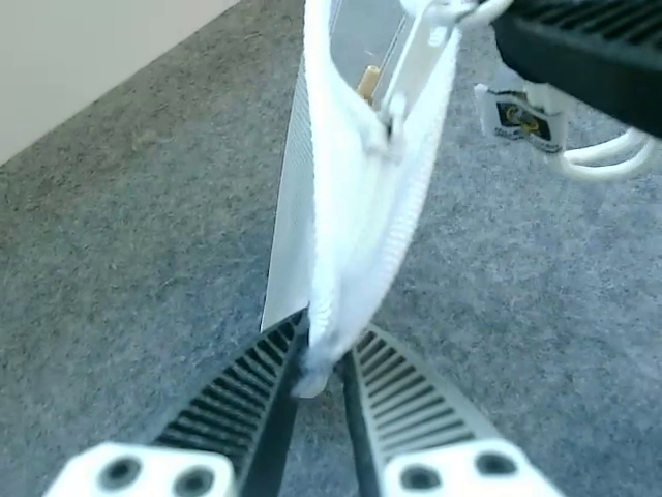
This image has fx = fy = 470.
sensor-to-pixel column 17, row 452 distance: 11 inches
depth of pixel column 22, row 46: 14 inches
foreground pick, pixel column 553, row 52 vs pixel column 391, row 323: Pixel column 553, row 52
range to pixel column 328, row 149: 4 inches
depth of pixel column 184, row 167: 14 inches
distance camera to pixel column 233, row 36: 16 inches
